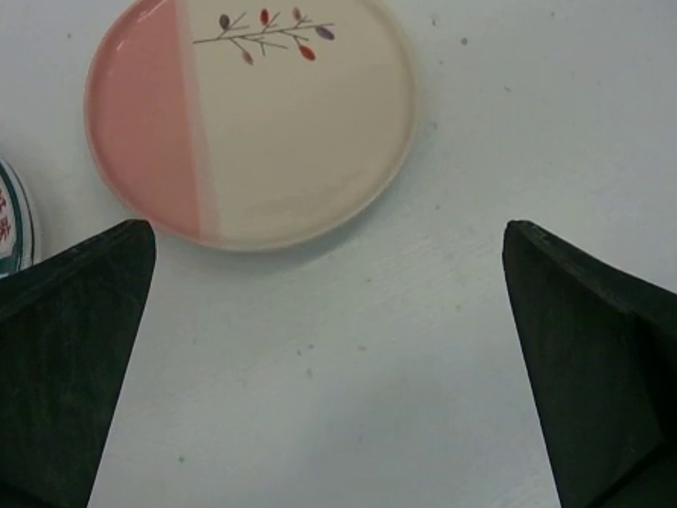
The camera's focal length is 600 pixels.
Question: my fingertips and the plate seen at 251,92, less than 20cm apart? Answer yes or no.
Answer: No.

